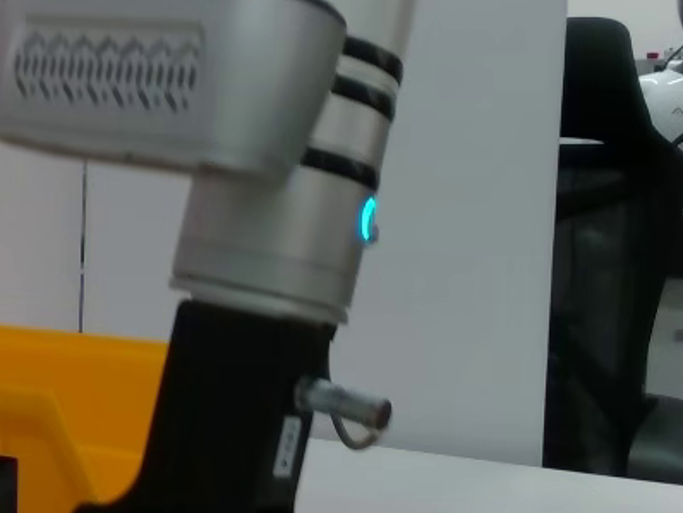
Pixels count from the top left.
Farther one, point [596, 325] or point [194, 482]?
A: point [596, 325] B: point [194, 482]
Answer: A: point [596, 325]
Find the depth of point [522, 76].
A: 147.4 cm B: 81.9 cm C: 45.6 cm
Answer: B: 81.9 cm
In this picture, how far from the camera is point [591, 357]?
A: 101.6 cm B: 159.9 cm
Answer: B: 159.9 cm
